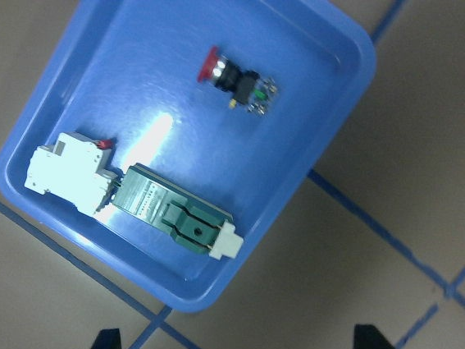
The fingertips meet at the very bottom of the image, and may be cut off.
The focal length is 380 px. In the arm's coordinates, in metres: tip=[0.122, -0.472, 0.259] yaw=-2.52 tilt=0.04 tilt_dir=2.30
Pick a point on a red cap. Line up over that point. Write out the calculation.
Red cap: at (205, 74)
Going straight down, the gripper lands at: (217, 222)
Offset right in the picture: about -0.009 m
Offset up in the picture: about 0.143 m
Picture right, in the arm's axes = (cos(yaw), sin(yaw)) = (cos(-2.52), sin(-2.52)) = (-0.813, -0.582)
Picture up, in the arm's axes = (-sin(yaw), cos(yaw)) = (0.582, -0.813)
Move = offset right * picture right + offset up * picture up = -0.009 * (-0.813, -0.582) + 0.143 * (0.582, -0.813) = (0.091, -0.111) m
New position = tip + move = (0.122, -0.472) + (0.091, -0.111) = (0.213, -0.583) m
Length of the move = sqrt(0.091^2 + (-0.111)^2) = 0.144 m
Already lined up (within 0.02 m)? 0.144 >= 0.02, so no
